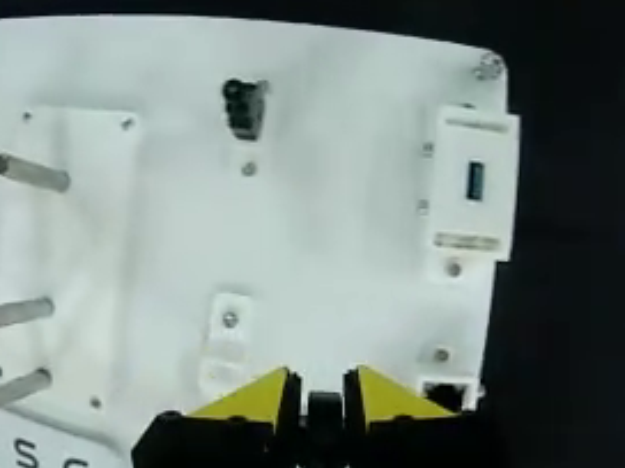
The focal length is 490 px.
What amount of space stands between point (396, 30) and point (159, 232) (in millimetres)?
121

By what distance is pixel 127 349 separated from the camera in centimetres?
17.6

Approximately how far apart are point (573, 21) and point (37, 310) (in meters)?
0.250

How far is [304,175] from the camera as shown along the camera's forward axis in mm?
174

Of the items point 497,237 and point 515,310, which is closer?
point 497,237

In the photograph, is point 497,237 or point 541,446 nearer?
point 497,237

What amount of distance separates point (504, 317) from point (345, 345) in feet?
0.201

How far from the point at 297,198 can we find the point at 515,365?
0.106 meters

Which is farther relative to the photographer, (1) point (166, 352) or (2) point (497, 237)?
(1) point (166, 352)

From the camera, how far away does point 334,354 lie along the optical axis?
171 millimetres

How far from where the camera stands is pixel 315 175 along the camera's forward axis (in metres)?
0.174

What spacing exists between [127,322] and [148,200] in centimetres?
4.7

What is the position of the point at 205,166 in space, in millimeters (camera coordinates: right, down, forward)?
(-40, -25, 176)

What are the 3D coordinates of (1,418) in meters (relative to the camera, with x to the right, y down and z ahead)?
(-0.142, 0.086, 0.176)

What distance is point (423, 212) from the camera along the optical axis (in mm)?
170

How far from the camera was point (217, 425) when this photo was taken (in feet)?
0.269

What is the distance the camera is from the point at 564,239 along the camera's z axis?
17.4cm

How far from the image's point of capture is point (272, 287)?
0.173 meters

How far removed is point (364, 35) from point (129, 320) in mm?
142

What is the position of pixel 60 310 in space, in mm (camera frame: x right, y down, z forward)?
(-100, 32, 174)

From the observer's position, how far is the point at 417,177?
172 mm
